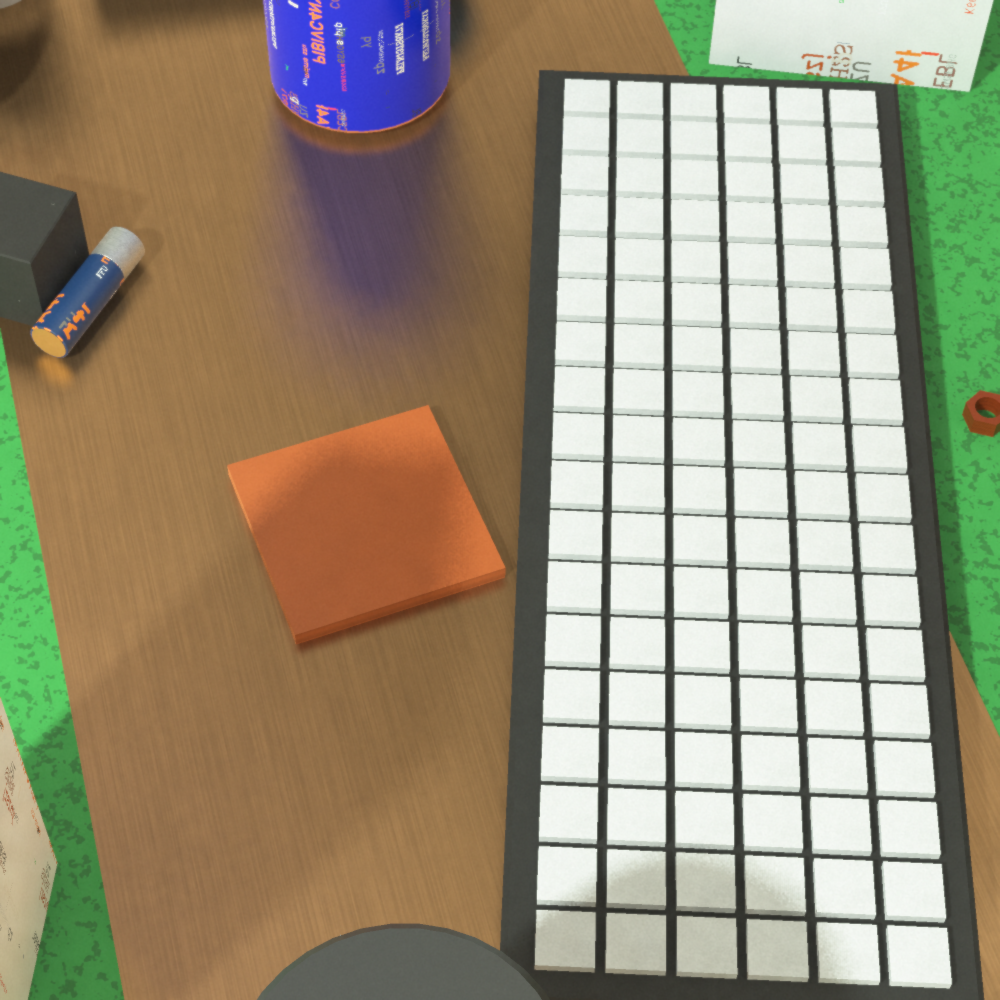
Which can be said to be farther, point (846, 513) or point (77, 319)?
point (77, 319)

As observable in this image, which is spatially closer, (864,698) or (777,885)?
(777,885)

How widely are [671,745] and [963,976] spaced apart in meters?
0.103

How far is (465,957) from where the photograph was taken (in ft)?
1.510

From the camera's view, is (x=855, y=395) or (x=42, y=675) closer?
(x=42, y=675)

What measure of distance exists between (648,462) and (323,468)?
103 millimetres

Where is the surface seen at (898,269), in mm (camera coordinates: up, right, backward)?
(78, 134, -722)

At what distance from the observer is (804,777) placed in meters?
0.609

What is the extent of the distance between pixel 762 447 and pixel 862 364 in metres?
0.049

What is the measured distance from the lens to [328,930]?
1.950 ft

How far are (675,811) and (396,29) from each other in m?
0.295

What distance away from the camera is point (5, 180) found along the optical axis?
2.337 feet

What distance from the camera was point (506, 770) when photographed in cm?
62.5

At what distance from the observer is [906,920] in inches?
22.97

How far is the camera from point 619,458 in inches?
26.45

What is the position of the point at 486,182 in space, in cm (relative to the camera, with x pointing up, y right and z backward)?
(11.3, -0.5, -76.2)

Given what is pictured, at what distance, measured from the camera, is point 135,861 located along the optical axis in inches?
23.85
